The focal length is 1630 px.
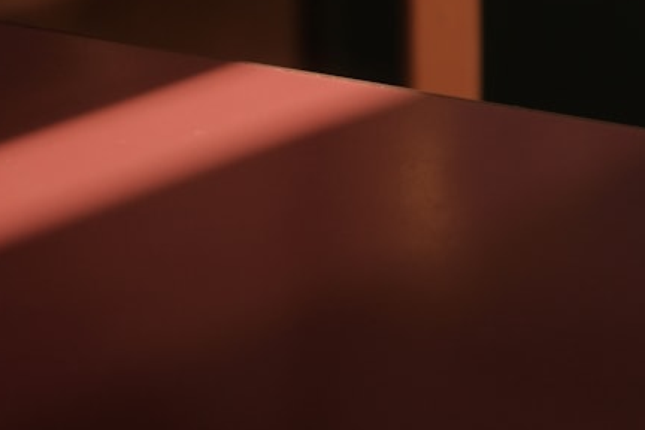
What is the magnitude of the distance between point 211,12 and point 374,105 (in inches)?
65.7

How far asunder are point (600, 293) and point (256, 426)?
97 mm

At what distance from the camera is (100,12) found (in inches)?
83.3

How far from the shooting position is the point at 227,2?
2146mm

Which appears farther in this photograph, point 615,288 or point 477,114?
point 477,114

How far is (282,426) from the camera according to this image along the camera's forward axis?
13.8 inches

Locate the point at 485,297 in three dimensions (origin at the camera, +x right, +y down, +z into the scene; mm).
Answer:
(39, 20, 394)

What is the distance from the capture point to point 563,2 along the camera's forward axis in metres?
1.19

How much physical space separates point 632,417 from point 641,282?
0.05 m

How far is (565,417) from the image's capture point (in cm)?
36

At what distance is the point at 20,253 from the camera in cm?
42

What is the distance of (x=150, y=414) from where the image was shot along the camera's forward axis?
1.17 feet

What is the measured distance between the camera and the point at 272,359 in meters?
0.37

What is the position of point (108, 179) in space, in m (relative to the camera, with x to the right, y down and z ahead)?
(-0.06, -0.01, 0.45)

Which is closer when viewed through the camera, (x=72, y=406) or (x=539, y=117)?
(x=72, y=406)

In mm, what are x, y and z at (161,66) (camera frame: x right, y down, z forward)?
(-48, -45, 491)

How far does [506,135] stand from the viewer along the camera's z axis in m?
0.46

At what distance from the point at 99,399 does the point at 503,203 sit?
125 mm

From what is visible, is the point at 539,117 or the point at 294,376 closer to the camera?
the point at 294,376

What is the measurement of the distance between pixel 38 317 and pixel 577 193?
5.7 inches

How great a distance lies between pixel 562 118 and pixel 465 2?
247 millimetres
